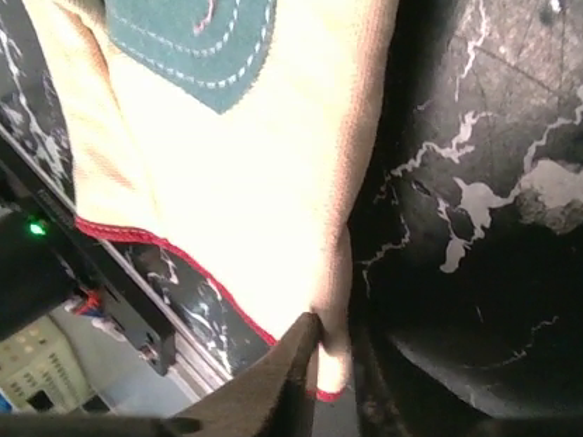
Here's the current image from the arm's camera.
- how far left-right is the fabric near [247, 188] relative to the hand
- 2.2 cm left.
- camera to the fabric near [247, 188] distance pls
- Approximately 13.9 cm.
